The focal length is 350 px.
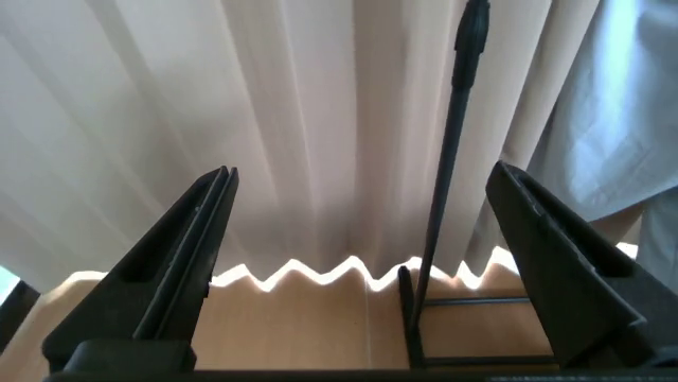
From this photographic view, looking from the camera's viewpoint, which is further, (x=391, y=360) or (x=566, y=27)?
(x=391, y=360)

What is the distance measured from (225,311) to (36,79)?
784mm

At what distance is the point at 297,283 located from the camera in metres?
1.140

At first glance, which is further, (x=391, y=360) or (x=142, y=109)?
(x=391, y=360)

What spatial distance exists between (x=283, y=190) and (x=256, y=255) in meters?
0.305

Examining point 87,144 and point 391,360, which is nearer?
point 87,144

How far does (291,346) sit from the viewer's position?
100.4 centimetres

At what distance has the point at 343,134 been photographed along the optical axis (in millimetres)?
737

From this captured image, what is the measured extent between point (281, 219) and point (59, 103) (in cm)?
52.7

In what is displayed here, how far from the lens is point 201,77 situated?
2.080 ft

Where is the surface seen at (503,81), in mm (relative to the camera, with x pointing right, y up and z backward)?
(316, 208, -638)

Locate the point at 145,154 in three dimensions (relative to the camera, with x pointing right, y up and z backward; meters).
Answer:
(-0.406, 0.083, -0.746)

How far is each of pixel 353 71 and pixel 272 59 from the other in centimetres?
14.7

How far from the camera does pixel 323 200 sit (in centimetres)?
87.4

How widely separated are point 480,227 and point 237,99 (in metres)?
0.694

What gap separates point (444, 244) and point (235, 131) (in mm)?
654

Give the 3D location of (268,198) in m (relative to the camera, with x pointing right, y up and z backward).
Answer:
(-0.164, -0.015, -0.873)

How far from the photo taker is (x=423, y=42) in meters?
0.567

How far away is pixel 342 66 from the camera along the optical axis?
632 mm

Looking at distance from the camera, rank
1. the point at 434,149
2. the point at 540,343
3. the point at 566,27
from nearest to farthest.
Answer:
the point at 566,27
the point at 434,149
the point at 540,343

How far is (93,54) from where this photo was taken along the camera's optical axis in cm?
58.4

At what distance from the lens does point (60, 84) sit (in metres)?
0.607

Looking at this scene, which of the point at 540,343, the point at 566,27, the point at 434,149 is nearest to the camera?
the point at 566,27
